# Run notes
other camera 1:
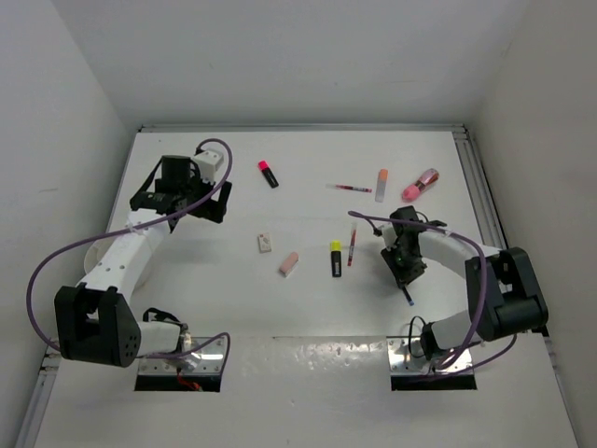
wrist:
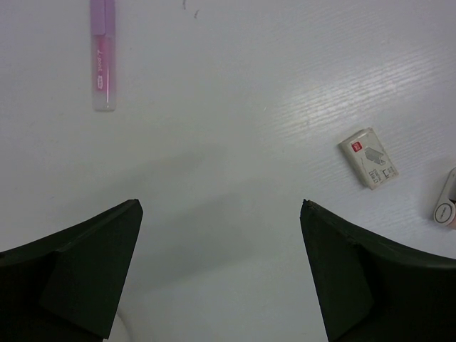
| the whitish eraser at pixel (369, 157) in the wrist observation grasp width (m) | 0.034 |
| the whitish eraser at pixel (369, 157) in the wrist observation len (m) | 0.057 |
